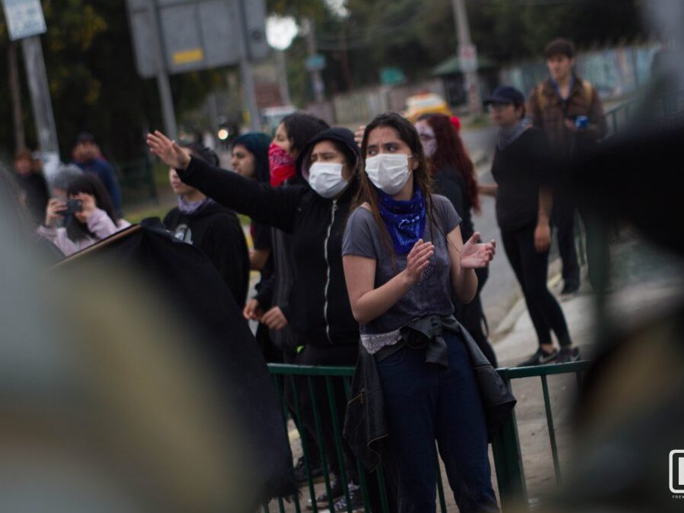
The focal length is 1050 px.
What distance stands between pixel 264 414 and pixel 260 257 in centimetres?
317

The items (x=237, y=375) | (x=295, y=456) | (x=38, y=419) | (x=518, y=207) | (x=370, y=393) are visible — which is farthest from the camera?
(x=295, y=456)

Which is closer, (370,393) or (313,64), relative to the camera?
(370,393)

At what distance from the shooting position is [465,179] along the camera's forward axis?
17.8ft

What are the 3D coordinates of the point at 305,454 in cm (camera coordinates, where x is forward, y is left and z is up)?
(442, 15, -83)

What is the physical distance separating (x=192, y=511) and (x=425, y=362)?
179 cm

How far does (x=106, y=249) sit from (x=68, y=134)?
2276 cm

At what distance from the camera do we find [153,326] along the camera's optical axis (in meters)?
2.07

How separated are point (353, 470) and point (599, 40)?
144 inches

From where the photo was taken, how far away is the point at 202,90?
26461 millimetres

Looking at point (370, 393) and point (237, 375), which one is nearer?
point (237, 375)

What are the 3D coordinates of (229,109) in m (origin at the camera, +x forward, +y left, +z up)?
(79.03, 8.46, 11.00)

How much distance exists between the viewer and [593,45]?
1.19m

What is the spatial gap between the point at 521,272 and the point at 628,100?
20.0 feet

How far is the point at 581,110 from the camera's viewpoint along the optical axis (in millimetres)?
1669

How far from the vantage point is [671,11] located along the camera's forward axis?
2.19 feet

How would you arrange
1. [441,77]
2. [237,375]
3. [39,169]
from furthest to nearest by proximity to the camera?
[441,77]
[39,169]
[237,375]

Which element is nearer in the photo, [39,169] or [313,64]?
[39,169]

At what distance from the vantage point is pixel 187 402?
202 centimetres

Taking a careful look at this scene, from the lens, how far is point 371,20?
73.4 meters

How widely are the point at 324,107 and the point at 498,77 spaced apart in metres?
61.1

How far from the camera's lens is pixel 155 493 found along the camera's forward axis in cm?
172

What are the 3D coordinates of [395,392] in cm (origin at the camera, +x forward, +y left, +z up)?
(353, -18, -46)
